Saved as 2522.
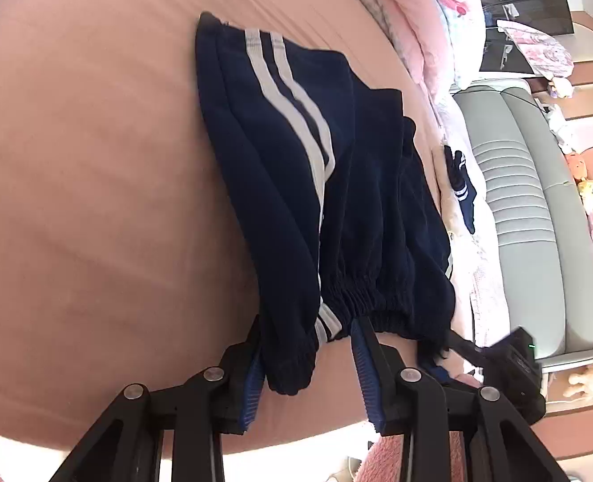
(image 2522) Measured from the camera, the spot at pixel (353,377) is 17.3 centimeters away.
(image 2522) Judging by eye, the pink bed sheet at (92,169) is 8.0 centimeters from the camera.
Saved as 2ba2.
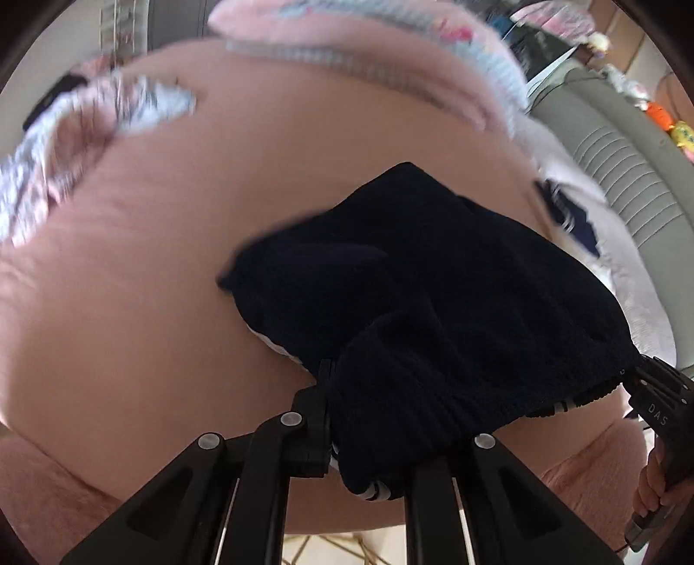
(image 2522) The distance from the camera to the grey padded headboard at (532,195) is 84.9 centimeters.
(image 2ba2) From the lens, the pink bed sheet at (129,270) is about 17.6 centimeters away.
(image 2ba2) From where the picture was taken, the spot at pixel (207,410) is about 14.7 centimeters away.
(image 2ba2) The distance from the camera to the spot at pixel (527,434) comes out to 18.9 centimeters.
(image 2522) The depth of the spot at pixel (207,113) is 11.9 centimeters.
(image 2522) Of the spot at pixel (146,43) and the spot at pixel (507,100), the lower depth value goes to the spot at pixel (146,43).
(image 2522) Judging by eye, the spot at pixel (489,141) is 103.8 centimeters from the camera.
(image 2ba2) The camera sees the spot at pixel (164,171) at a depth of 23.7 centimeters.
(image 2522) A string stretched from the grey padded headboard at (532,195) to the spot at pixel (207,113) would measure 129.4 centimeters.
